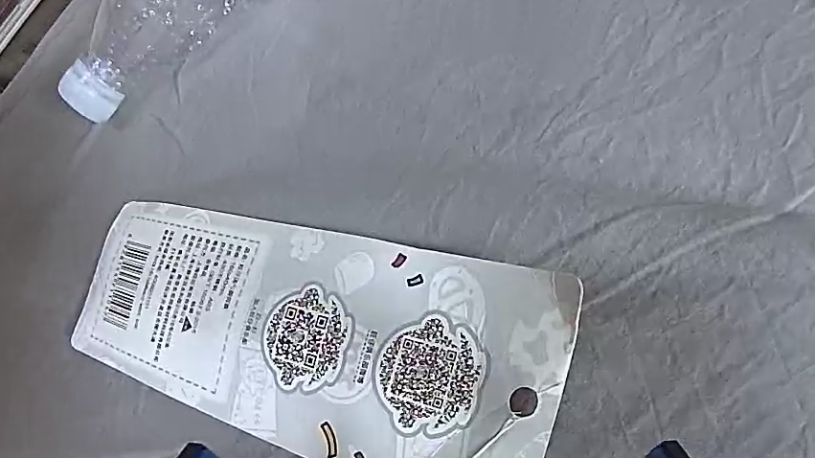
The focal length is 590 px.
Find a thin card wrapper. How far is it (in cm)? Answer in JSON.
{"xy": [413, 372], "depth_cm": 16.2}
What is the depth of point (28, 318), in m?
0.24
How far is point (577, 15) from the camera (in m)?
0.18
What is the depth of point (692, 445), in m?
0.13
